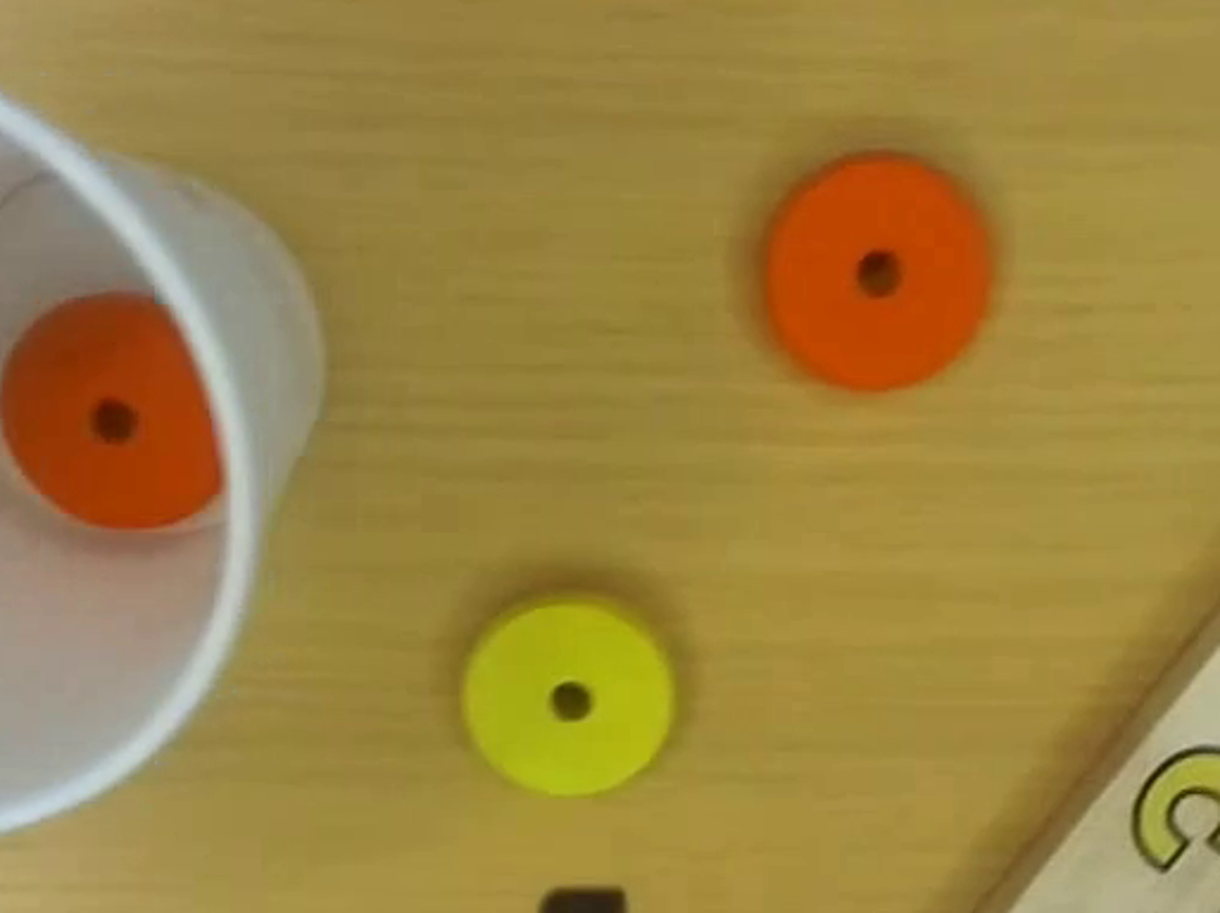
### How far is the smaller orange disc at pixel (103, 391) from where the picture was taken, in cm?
27.6

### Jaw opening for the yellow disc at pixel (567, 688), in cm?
3.7

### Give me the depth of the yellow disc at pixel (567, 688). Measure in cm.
30.9

